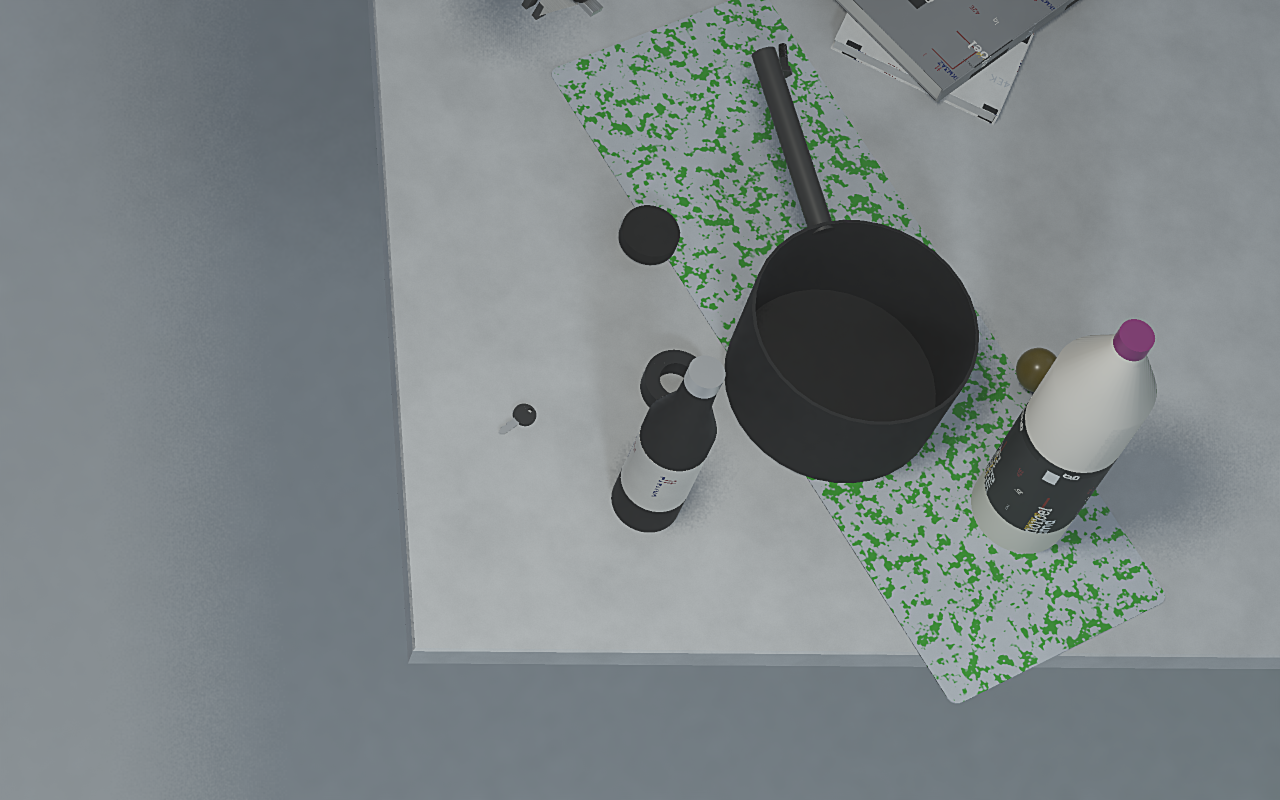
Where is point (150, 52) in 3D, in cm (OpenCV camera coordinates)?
(-57.9, -41.1, 420.0)

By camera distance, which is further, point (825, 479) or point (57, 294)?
point (57, 294)

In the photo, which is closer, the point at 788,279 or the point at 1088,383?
the point at 1088,383

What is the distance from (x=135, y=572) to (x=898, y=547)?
1134mm

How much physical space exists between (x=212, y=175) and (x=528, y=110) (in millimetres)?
1032

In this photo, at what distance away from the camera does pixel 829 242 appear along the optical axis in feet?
10.118

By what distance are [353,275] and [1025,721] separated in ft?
3.041

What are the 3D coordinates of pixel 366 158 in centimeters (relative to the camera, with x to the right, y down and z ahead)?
(-32.3, -28.5, 419.4)

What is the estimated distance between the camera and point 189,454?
3960 mm

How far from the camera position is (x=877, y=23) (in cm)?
326.8

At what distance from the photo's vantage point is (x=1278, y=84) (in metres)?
3.382

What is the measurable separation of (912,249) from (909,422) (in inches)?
7.02

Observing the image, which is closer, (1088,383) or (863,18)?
(1088,383)

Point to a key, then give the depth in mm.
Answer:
(520,418), 3030 mm

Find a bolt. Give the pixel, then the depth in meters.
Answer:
(784, 60), 3.258 meters

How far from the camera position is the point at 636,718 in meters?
3.923

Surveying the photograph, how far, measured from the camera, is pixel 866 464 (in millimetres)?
3040

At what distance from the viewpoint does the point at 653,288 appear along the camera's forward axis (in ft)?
10.252

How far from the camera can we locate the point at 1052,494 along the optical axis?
2979 mm
